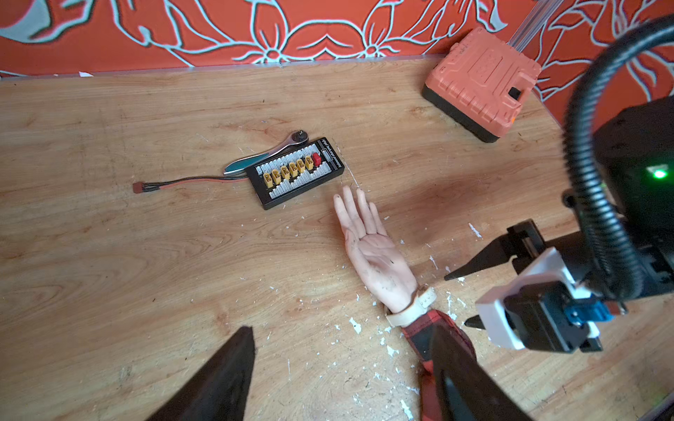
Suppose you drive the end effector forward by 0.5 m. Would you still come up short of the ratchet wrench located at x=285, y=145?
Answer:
no
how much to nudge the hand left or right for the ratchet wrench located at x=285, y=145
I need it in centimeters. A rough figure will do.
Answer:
left 10 cm
